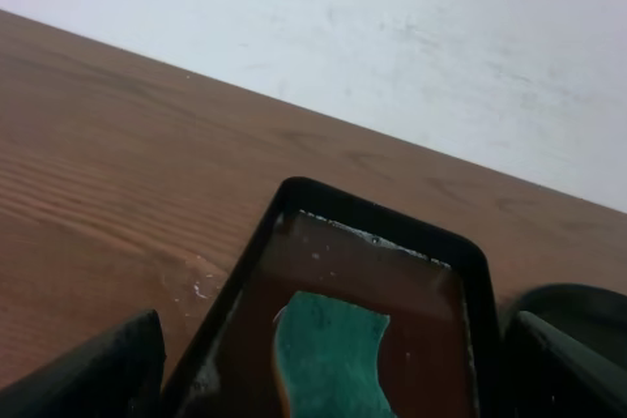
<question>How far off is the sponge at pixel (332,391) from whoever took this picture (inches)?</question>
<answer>roughly 9 inches</answer>
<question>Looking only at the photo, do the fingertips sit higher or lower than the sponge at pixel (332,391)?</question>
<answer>higher</answer>
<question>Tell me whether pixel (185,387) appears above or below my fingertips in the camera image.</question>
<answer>below</answer>
